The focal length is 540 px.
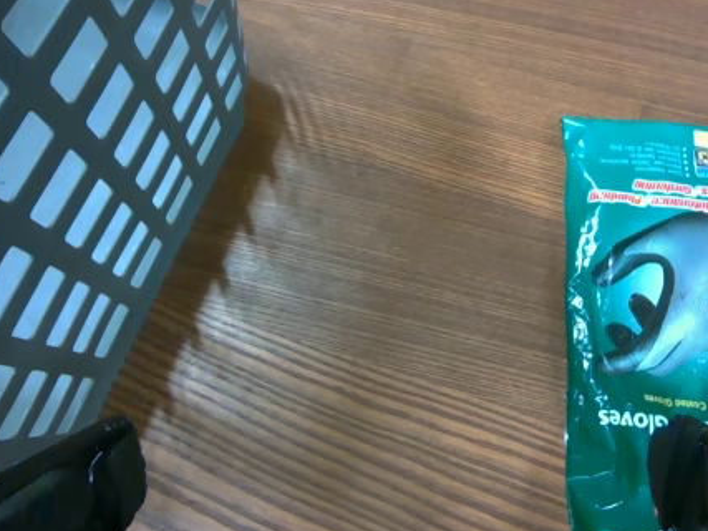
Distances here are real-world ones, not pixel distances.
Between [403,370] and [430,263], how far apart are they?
66 millimetres

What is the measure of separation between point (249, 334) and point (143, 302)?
0.06 m

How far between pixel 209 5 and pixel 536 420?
262 millimetres

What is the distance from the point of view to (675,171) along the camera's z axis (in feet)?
1.00

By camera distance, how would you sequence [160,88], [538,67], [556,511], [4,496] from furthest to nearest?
[538,67]
[556,511]
[160,88]
[4,496]

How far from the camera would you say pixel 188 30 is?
0.23 m

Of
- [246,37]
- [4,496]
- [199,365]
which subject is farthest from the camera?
[246,37]

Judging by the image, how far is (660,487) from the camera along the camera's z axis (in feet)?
0.31

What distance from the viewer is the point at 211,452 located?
11.72 inches

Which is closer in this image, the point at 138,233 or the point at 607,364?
the point at 138,233

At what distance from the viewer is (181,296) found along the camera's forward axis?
32.6 centimetres

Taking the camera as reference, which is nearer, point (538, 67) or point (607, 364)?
point (607, 364)

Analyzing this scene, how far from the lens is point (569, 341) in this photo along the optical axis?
293 millimetres

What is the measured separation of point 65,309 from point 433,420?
18.5cm

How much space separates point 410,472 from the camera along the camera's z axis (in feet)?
0.94

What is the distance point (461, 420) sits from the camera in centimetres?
29.2

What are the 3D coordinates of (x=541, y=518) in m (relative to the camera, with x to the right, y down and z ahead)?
(0.098, 0.132, 0.273)

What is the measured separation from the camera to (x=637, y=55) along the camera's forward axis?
0.36m

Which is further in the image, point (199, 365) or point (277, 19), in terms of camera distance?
point (277, 19)

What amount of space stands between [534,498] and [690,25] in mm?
341

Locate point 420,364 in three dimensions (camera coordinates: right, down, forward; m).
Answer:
(0.038, 0.056, 0.303)

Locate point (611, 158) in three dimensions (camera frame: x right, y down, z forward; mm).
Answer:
(156, -65, 312)

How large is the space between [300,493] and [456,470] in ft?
0.27
